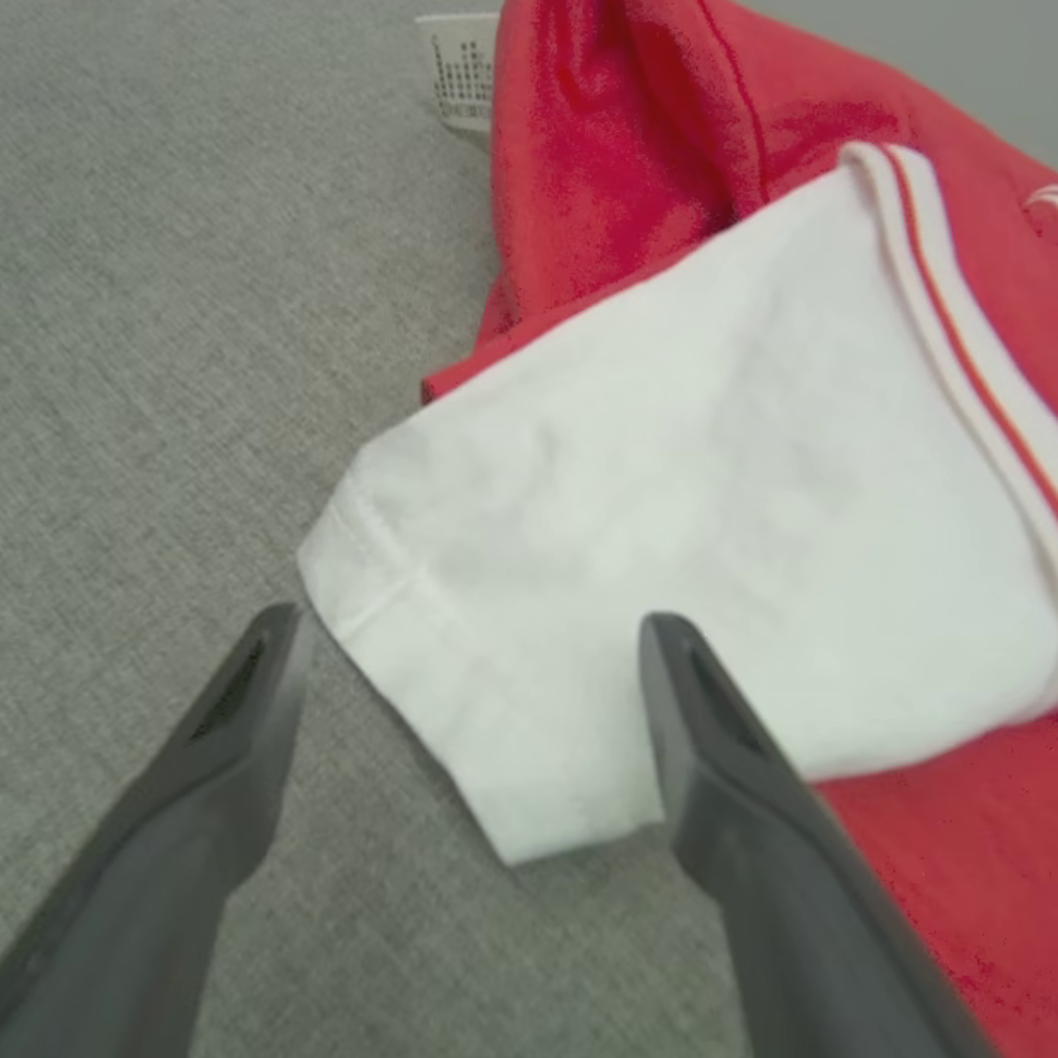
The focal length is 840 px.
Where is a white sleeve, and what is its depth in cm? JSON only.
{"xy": [710, 460], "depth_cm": 12.8}
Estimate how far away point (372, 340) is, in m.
0.174
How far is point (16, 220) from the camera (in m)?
0.183
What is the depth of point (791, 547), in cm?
12.0
